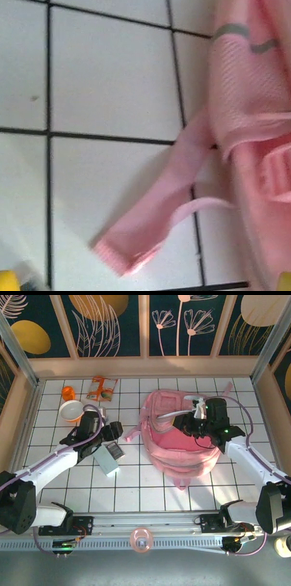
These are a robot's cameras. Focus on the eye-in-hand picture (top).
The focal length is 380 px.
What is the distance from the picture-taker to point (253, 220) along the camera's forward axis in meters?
0.235

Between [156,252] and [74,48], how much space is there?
14.9 centimetres

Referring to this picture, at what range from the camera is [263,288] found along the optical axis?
23.3cm

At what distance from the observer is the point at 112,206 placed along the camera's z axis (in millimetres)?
239

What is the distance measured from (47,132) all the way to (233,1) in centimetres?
17.0

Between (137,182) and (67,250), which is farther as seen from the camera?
(137,182)

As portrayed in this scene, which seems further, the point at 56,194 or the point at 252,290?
the point at 252,290

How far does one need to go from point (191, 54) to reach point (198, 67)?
1.3 centimetres

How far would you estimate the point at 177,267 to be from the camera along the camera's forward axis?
0.243 meters

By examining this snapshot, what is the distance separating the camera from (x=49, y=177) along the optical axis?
0.750ft

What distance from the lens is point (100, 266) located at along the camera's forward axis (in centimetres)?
22.3

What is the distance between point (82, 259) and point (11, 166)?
2.70 inches

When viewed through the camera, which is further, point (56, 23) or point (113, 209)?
point (56, 23)

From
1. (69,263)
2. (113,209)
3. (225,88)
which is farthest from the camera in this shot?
(225,88)

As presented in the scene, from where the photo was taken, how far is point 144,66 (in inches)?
11.32

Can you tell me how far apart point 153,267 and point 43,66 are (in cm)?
14.9

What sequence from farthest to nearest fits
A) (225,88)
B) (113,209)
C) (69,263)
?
(225,88) > (113,209) > (69,263)

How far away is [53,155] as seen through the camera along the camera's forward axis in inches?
9.22

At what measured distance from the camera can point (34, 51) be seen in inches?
9.97

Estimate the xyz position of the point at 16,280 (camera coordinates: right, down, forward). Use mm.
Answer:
(-31, 32, 90)

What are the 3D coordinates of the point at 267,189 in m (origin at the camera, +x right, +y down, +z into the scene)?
(0.077, 0.028, 0.240)

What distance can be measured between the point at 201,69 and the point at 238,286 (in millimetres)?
166

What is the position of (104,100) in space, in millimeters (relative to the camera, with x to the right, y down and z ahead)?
(-28, -31, 263)
